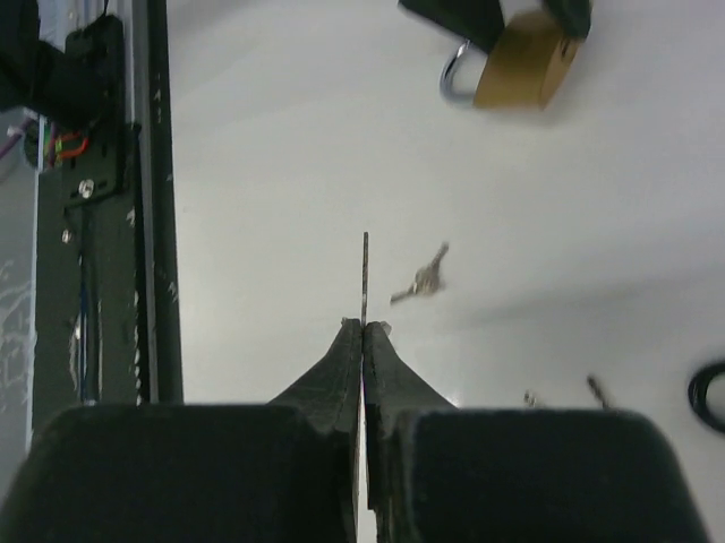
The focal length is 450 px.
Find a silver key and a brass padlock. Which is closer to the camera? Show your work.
Silver key: at (426, 282), depth ≈ 30.1 cm
Brass padlock: at (529, 61), depth ≈ 24.9 cm
Compare the depths: 24.9 < 30.1
Answer: brass padlock
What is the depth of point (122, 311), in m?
0.384
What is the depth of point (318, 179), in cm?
34.4
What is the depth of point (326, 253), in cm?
33.0
